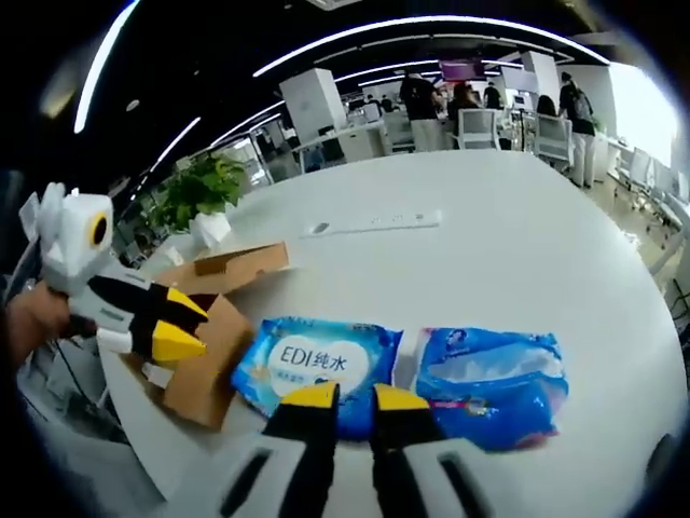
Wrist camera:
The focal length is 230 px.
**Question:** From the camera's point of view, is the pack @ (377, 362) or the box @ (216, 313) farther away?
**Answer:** The box, by depth.

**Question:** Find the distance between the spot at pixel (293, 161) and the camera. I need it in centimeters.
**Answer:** About 504.8 cm.

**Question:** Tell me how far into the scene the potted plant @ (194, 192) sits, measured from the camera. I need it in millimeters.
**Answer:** Estimated at 531 mm.

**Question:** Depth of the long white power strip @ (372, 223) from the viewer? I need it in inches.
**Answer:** Roughly 17.4 in from the viewpoint.

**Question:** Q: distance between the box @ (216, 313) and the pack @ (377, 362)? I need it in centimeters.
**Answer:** ~18.9 cm

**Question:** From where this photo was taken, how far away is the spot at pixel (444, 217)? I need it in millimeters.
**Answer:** 387 mm or so.

